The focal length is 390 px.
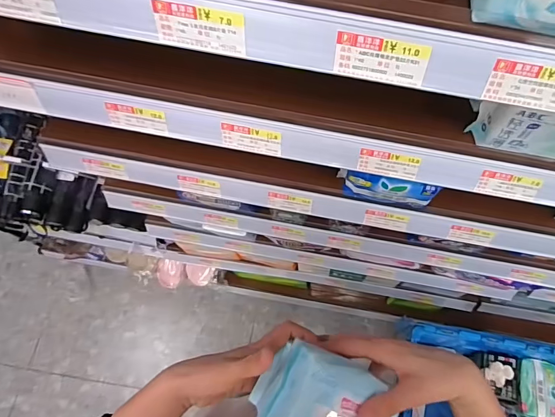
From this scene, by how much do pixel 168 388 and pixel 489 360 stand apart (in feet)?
2.522

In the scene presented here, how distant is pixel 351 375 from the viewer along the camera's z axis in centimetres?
36.9

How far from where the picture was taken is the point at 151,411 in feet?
1.419

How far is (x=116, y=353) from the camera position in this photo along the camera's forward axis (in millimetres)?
1680

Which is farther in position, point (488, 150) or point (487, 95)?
point (488, 150)

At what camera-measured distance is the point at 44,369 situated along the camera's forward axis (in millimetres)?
1700

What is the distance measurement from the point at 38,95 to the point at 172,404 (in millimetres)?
359

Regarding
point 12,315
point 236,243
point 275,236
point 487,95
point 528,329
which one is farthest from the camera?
point 12,315

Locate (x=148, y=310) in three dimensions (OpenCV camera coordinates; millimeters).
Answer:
(-511, 422, 1690)

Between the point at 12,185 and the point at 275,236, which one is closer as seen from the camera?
the point at 275,236

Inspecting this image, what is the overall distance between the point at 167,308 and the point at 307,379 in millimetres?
1418

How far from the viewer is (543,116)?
12.02 inches

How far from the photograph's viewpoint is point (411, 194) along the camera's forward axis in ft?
1.526

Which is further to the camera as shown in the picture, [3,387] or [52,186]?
[3,387]

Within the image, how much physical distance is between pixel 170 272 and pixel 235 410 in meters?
0.986

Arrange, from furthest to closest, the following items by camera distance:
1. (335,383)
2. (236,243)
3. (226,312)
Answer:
(226,312)
(236,243)
(335,383)

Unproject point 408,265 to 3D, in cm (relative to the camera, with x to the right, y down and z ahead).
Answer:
(27.9, 12.1, 79.4)

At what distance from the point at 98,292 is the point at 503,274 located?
5.121 feet

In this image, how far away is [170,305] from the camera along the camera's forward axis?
1.675 metres

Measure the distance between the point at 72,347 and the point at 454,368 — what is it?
170.7 cm

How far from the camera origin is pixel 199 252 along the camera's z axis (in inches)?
46.74

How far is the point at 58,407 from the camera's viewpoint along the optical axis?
1.652 m

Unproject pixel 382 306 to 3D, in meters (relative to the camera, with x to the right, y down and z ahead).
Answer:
(0.410, 0.381, 1.460)
